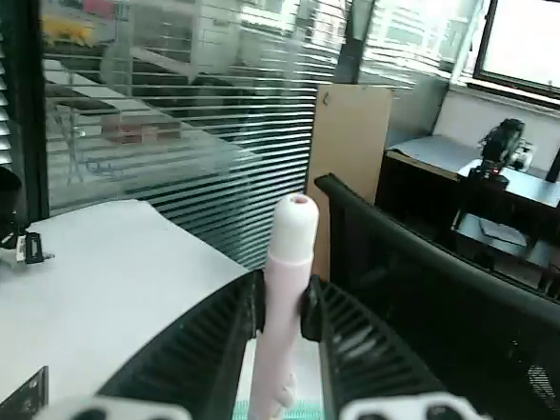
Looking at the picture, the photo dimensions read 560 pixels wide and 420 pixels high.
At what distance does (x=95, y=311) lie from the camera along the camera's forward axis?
0.531m

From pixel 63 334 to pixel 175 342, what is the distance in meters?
0.462

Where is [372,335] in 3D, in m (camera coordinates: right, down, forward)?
(0.022, 0.030, 0.102)

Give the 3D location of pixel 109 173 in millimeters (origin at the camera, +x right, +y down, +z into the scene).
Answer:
(-313, -66, 805)

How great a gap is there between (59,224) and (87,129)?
0.559 feet

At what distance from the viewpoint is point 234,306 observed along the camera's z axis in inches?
4.57

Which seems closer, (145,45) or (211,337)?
(211,337)

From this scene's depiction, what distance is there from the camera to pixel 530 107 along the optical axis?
176.0cm

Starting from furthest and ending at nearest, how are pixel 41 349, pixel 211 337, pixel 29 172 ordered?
pixel 29 172
pixel 41 349
pixel 211 337

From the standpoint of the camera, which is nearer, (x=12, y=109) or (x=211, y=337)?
(x=211, y=337)

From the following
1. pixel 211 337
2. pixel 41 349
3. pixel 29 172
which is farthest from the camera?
pixel 29 172

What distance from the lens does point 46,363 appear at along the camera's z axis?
455mm

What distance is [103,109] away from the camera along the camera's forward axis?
2.441 ft

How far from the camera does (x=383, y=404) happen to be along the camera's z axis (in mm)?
79

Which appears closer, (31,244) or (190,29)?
(31,244)

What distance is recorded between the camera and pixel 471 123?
1902mm

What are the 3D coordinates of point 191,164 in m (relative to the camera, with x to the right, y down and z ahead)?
(-0.190, -0.099, 0.939)

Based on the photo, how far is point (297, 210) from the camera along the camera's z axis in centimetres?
12.5

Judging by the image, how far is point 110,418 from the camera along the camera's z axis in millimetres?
74

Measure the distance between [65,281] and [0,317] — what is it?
0.282 ft

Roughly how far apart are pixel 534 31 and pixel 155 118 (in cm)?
162.5

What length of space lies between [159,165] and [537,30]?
5.386 feet

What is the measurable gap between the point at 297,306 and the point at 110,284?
50.6 centimetres
